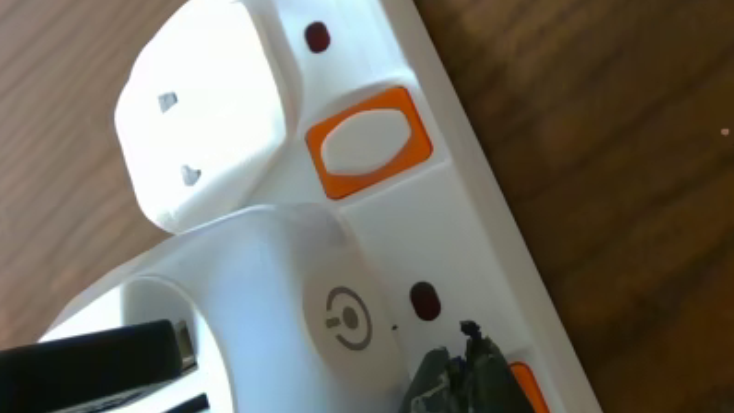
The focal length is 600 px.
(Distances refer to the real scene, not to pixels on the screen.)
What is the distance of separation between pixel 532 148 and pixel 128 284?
77mm

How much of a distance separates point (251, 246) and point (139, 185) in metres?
0.062

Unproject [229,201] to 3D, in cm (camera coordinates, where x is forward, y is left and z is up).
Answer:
(12.3, 2.7, 0.1)

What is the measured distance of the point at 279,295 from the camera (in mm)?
83

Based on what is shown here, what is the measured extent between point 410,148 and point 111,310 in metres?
0.055

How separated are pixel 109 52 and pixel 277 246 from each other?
14.2cm

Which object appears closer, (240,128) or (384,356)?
(384,356)

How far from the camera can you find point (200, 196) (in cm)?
12.7

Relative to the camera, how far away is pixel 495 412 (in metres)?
0.073

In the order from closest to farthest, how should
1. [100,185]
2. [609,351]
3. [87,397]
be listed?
[87,397]
[609,351]
[100,185]

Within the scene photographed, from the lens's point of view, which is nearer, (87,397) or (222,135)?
(87,397)

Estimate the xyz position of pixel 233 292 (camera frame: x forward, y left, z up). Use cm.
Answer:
(8.4, 1.8, -1.1)

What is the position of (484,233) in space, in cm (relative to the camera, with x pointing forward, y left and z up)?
(10.4, -2.1, -0.5)

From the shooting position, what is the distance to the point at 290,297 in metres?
0.083

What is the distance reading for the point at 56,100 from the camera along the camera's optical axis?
8.47 inches

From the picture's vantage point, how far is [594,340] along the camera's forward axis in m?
0.112

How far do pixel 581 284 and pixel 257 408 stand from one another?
0.214ft

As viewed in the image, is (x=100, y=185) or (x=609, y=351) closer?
(x=609, y=351)

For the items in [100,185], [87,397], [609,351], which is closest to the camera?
[87,397]

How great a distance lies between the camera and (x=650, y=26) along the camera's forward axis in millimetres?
105

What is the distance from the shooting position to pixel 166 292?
89mm

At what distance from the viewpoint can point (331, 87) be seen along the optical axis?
0.376 ft

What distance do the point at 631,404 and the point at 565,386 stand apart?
0.057 feet
